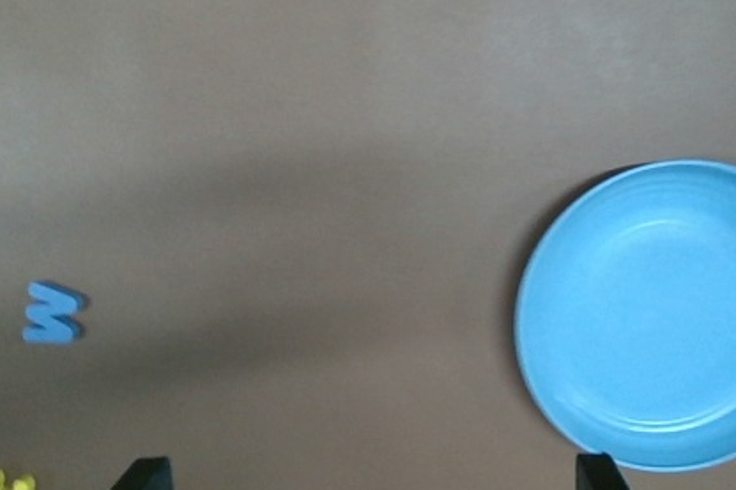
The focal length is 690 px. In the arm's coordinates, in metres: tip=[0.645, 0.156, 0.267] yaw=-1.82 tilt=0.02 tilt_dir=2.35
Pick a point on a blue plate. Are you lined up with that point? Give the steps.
Blue plate: at (678, 299)
Going straight down, the gripper lands at: (404, 252)
Gap right in the picture ≈ 0.175 m
Gap up in the picture ≈ -0.033 m
Picture right, in the arm's axes = (cos(yaw), sin(yaw)) = (cos(-1.82), sin(-1.82)) = (-0.247, -0.969)
Picture up, in the arm's axes = (-sin(yaw), cos(yaw)) = (0.969, -0.247)
Move = gap right · picture right + gap up · picture up = 0.175 · (-0.247, -0.969) + (-0.033) · (0.969, -0.247) = (-0.075, -0.161) m
Target = tip + move = (0.645, 0.156) + (-0.075, -0.161) = (0.570, -0.005) m
Distance to move = √((-0.075)² + (-0.161)²) = 0.178 m
Lined up (within 0.02 m)? 0.178 ≥ 0.02, so no
